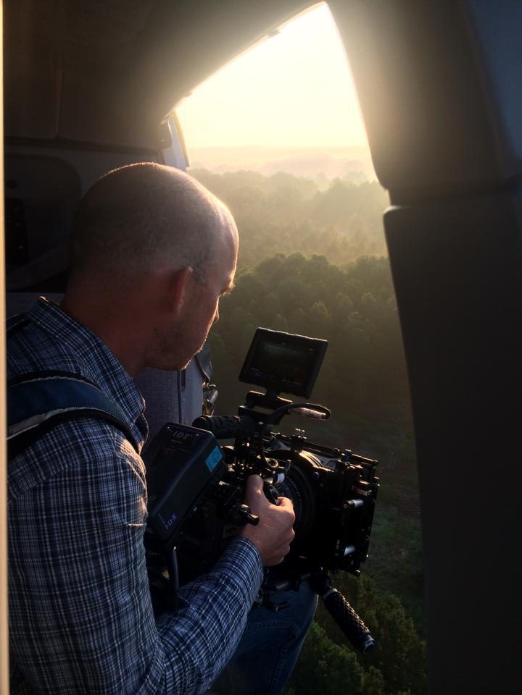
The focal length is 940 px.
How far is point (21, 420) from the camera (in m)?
0.90
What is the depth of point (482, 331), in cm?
85.7
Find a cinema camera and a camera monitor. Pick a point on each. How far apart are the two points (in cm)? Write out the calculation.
Cinema camera: at (285, 471), depth ≈ 127.8 cm
Camera monitor: at (283, 362), depth ≈ 134.4 cm
Difference in the image plane ≈ 14.8 cm
Depth difference = 134.4 - 127.8 = 6.6 cm
Total distance = √(difference in the image plane² + depth difference²) = √(14.8² + 6.6²) = 16.2 cm
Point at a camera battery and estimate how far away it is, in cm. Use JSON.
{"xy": [179, 478], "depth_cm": 107.6}
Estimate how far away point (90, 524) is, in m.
0.90
